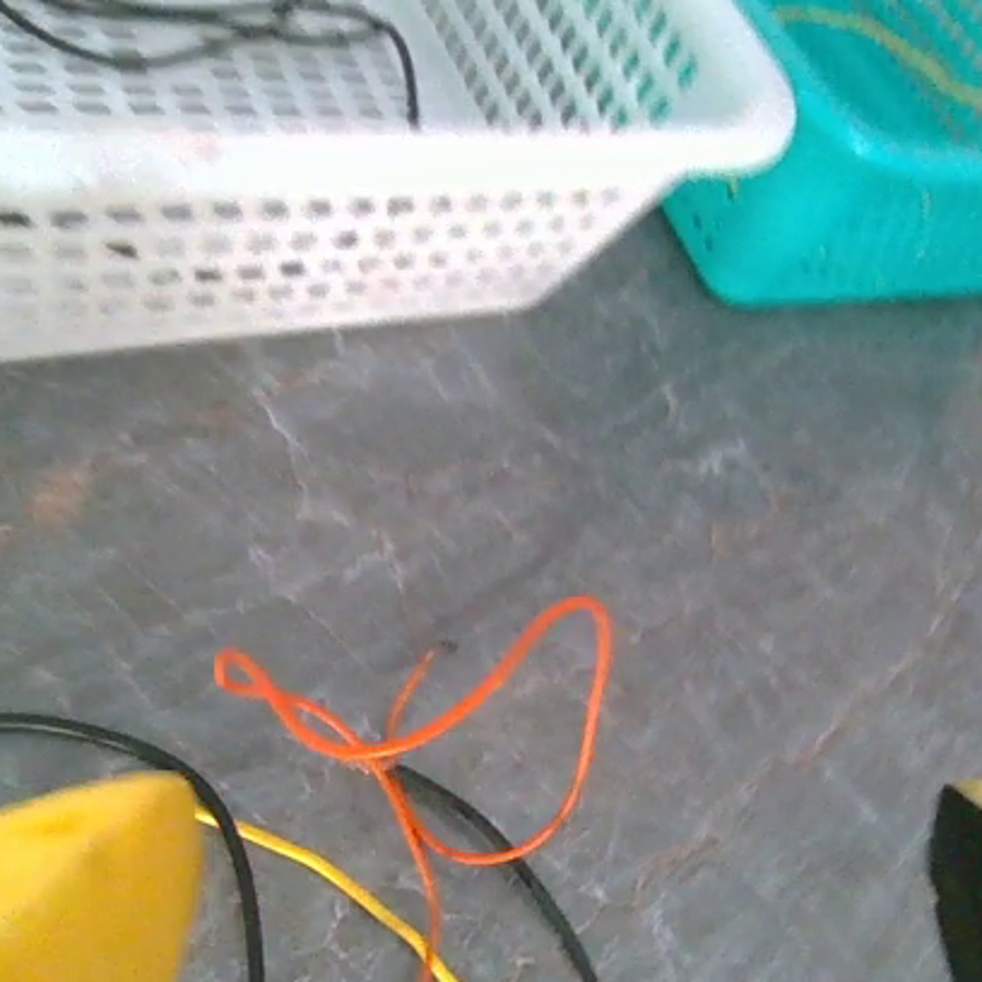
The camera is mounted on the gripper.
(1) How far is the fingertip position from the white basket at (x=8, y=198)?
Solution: About 14.0 centimetres.
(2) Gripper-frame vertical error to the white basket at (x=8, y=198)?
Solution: Up 4.6 centimetres.
